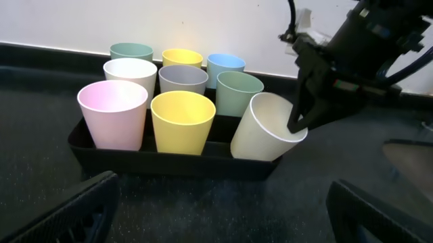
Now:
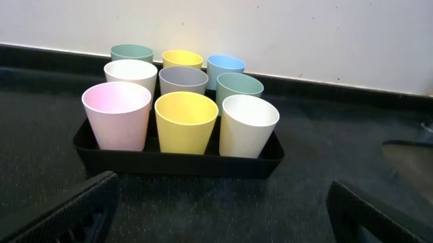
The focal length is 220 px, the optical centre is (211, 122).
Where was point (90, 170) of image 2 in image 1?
[87, 169]
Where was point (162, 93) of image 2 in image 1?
[161, 92]
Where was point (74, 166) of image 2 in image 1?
[73, 165]
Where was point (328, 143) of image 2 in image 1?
[328, 142]
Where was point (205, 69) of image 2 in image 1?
[205, 68]
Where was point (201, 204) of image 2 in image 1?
[201, 203]
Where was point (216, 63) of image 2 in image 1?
[216, 62]
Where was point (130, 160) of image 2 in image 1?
[130, 160]
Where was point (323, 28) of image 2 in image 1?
[323, 26]
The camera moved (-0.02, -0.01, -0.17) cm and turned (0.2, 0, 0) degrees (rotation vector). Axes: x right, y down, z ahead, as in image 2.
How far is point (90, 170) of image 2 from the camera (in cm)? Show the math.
Match in image 1: (87, 169)
Lens distortion: small
With the camera's turn undone = (87, 169) rotated by (-0.2, 0, 0) degrees = (87, 170)
Disparity in x = 87 - 90 = -3 px, too small to triangulate
Depth by eye: about 26.7 cm
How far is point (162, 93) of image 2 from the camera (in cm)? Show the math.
Match in image 1: (161, 92)
Lens distortion: small
With the camera's turn undone = (161, 92) rotated by (-0.2, 0, 0) degrees = (161, 93)
Disparity in x = 161 - 162 = -1 px, too small to triangulate
Depth by eye: about 33.6 cm
